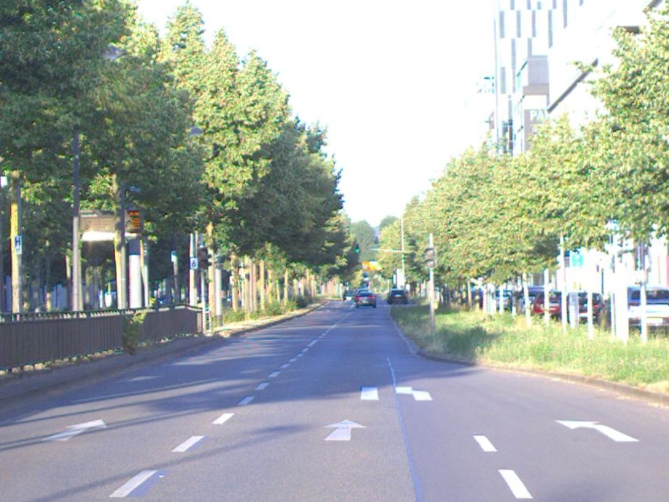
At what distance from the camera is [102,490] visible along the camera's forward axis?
67.5 feet

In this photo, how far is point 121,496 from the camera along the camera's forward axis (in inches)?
779

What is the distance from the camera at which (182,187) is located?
70373 millimetres

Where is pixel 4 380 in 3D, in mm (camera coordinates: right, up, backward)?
(-4603, -1801, -38327)

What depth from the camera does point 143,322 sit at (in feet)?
199

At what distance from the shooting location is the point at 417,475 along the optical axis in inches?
865

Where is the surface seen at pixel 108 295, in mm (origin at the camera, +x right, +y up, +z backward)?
(-4803, -941, -58693)

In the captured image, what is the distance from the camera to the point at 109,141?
5772 cm

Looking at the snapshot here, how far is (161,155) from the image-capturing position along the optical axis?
57.6 metres

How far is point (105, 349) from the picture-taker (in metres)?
52.8

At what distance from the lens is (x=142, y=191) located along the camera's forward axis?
68783 millimetres
